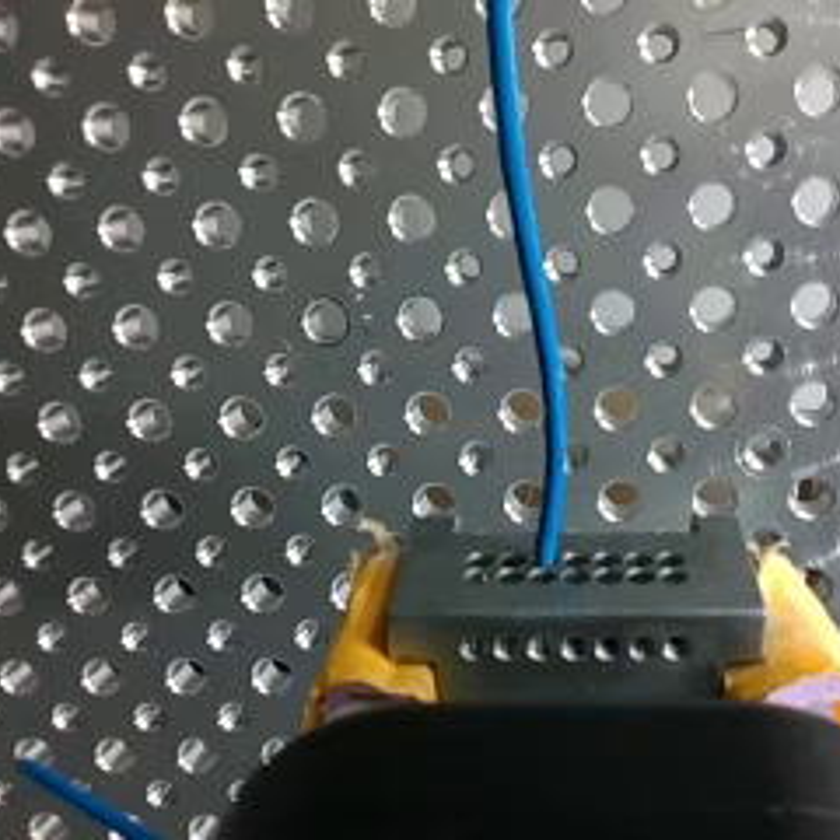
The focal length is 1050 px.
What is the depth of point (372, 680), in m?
0.12
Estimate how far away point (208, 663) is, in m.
0.24
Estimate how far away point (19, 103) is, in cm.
21.2
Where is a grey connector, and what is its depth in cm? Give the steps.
Position in the image: (575, 582)
Endpoints: (390, 607), (761, 607)
Size in pixels = 761 - 390 = 371 px
Actual size ≈ 4.1 cm
Depth = focal length * actual size / size in pixels = 1050 * 4.1 / 371 = 11.6 cm
